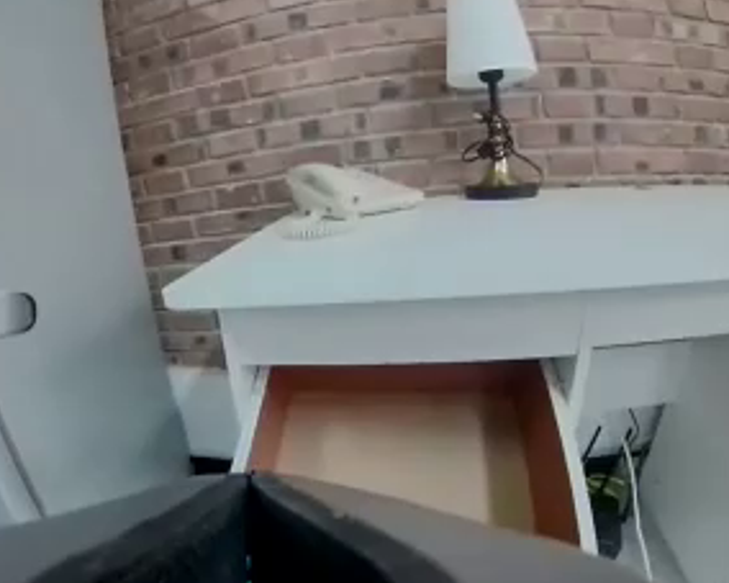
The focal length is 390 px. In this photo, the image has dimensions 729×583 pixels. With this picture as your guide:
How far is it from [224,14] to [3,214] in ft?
2.026

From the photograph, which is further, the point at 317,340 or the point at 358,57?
the point at 358,57

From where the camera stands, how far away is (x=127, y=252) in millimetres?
728

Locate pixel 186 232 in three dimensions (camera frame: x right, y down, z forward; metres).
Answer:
(-0.413, -0.142, 0.835)

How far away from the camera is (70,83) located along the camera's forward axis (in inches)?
20.76

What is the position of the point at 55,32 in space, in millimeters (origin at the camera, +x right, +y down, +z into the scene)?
(-524, -484, 469)

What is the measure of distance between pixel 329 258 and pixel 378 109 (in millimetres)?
535

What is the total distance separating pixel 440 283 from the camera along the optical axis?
26.0 cm

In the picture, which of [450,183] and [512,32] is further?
[450,183]

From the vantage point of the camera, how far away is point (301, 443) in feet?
1.390

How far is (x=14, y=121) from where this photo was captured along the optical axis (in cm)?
39.9

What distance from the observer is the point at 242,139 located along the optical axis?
0.774 metres

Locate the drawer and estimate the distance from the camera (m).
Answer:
[419, 432], 0.437 m

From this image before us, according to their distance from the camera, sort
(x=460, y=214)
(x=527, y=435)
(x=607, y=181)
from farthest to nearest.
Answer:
(x=607, y=181)
(x=460, y=214)
(x=527, y=435)

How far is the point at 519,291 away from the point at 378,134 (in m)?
0.616

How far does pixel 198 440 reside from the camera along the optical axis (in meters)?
0.961

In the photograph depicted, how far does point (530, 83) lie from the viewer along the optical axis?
0.744 meters

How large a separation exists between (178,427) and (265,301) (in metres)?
0.862
